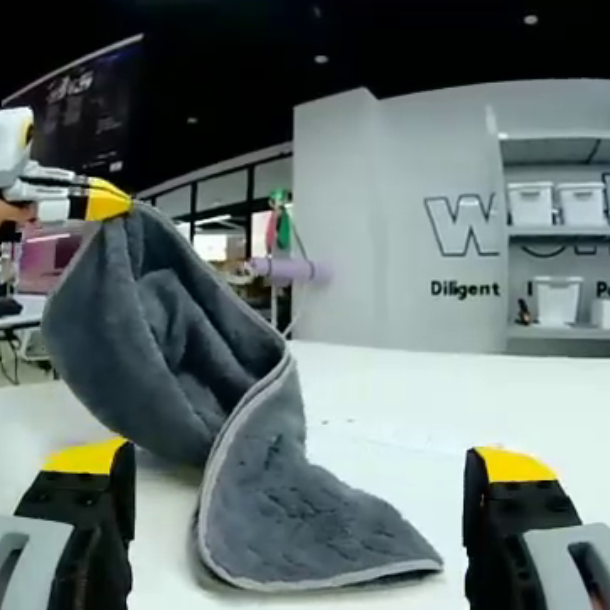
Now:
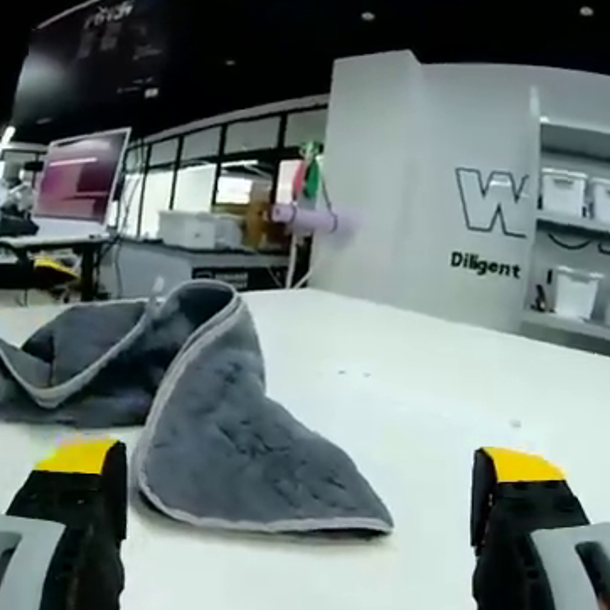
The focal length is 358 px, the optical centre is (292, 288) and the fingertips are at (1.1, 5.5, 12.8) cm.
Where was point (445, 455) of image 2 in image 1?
[437, 485]
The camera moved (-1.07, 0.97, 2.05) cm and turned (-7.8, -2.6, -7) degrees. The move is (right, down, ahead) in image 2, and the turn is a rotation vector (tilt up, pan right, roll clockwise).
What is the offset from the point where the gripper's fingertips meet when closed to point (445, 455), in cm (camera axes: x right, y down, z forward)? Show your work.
In image 1: (437, 485)
Lens distortion: too large to triangulate
Depth by eye ≈ 26.1 cm
Right of the camera ≈ 13.1 cm
Down from the camera ≈ 14.3 cm
From the fingertips = (right, down, depth) - fingertips = (13.1, 14.3, 26.1) - (1.1, 5.5, 12.8) = (12.0, 8.8, 13.3) cm
Between the fingers? no
